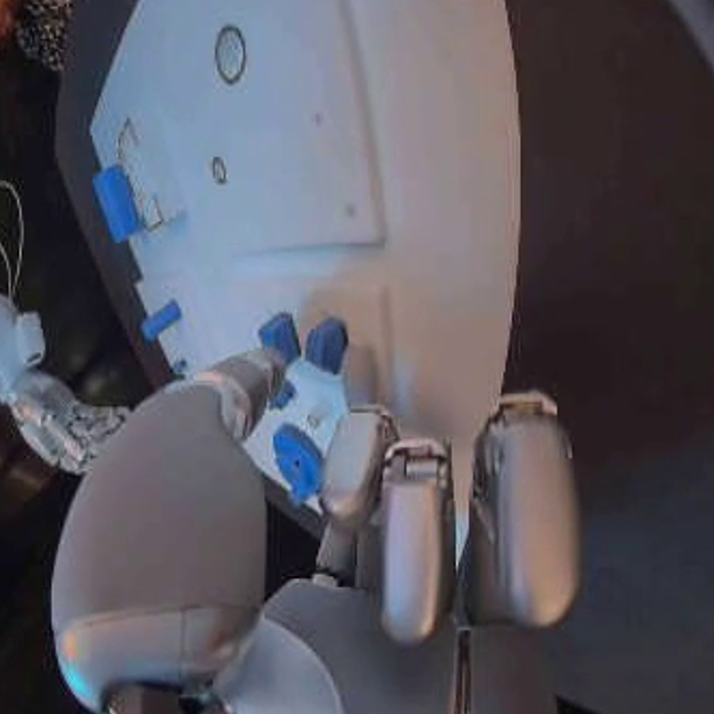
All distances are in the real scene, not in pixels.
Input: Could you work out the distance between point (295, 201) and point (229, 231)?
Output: roughly 2 in
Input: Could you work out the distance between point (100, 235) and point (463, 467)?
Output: roughly 22 in
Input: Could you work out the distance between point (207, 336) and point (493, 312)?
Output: roughly 9 in
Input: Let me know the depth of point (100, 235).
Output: roughly 14 in
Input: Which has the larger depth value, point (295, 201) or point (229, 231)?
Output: point (229, 231)
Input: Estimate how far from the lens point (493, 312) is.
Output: roughly 4 in
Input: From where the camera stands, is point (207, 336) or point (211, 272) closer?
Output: point (211, 272)
